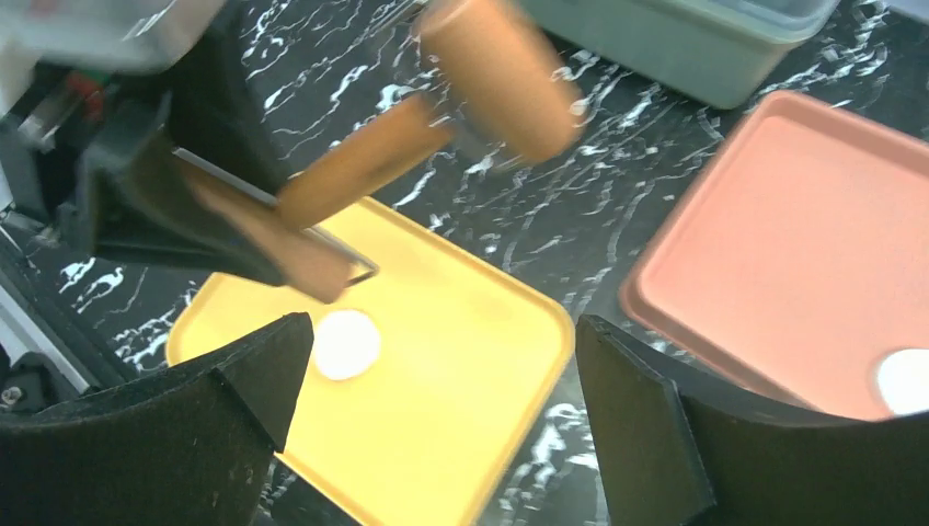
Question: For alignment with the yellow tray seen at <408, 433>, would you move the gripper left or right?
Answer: left

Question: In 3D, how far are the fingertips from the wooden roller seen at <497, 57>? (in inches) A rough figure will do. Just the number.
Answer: 3

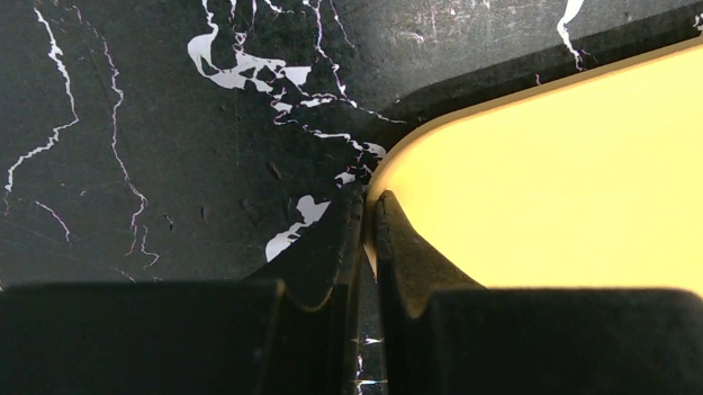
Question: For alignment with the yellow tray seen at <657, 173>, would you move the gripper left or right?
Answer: right

